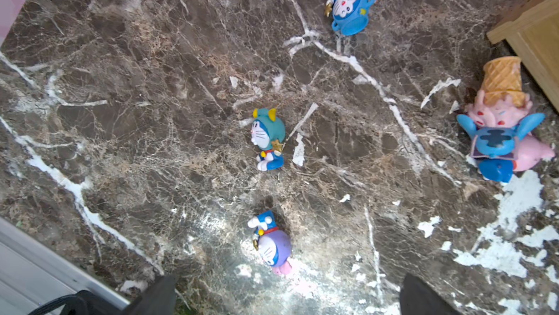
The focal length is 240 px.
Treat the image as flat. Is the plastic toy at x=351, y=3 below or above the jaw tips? Above
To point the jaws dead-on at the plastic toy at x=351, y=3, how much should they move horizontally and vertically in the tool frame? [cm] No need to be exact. Right by 5 cm and up by 10 cm
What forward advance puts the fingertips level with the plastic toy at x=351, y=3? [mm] 156 mm
